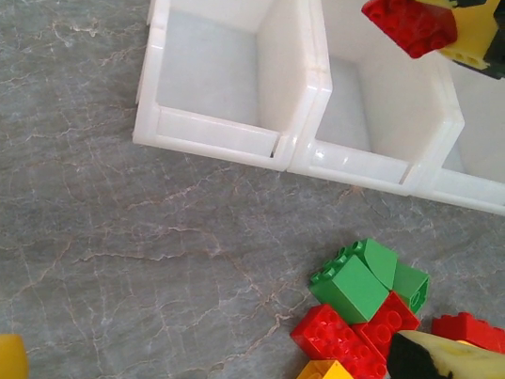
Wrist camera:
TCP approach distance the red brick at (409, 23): 215 millimetres
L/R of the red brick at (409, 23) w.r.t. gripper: Right
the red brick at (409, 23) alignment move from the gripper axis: Right: 139 millimetres; up: 80 millimetres
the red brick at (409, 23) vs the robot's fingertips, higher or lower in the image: Higher
